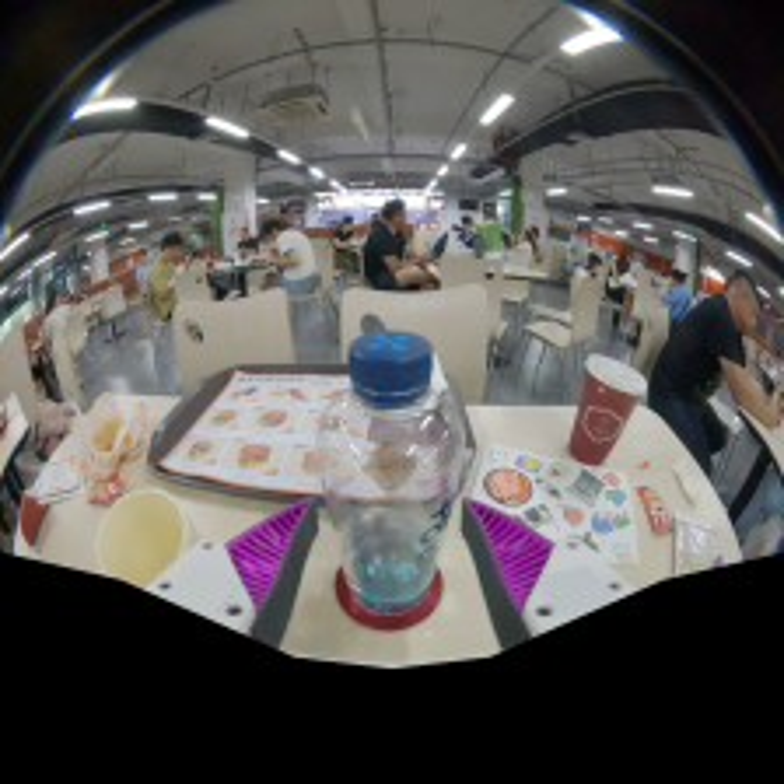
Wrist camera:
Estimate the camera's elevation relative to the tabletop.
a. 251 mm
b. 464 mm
a. 251 mm

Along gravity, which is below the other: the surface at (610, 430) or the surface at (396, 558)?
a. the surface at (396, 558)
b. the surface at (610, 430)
b. the surface at (610, 430)

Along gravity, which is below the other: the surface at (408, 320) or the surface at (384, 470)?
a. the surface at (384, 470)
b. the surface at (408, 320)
b. the surface at (408, 320)

